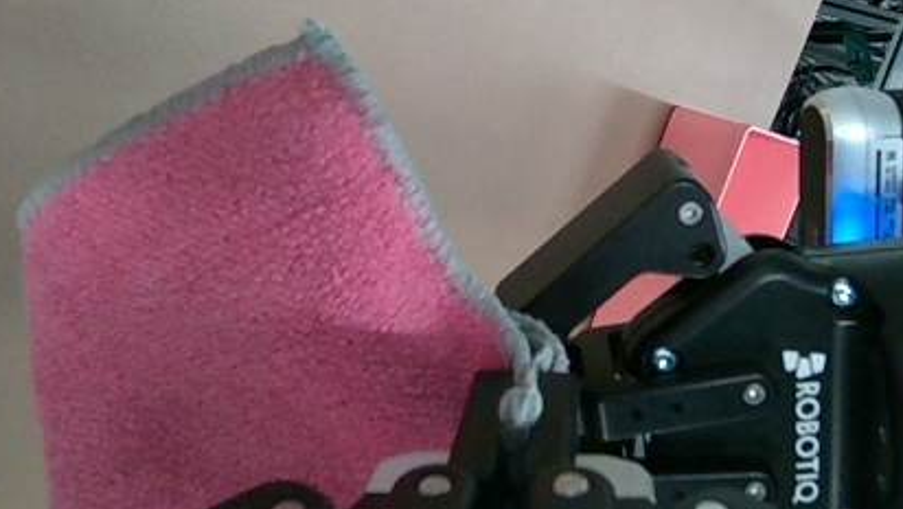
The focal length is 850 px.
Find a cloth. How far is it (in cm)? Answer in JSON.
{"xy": [242, 321], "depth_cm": 17.9}
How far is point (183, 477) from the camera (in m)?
0.184
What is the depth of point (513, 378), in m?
0.158
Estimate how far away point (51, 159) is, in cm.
46.4
